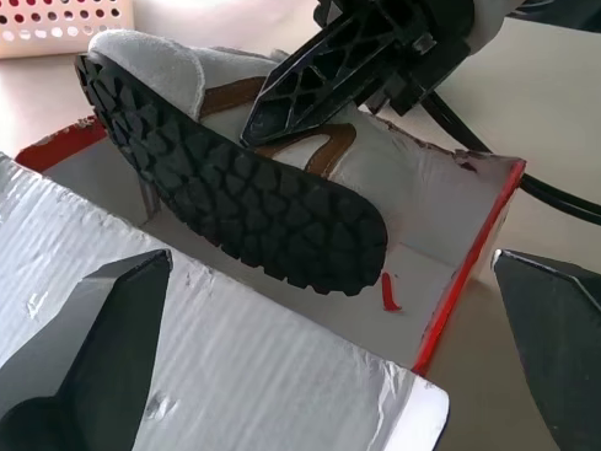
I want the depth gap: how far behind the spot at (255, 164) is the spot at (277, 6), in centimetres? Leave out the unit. 41
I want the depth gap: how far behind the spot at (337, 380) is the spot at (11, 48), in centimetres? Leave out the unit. 29
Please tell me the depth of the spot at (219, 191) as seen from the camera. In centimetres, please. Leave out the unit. 16
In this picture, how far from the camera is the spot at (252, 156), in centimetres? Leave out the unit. 16
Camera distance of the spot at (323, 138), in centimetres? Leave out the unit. 16
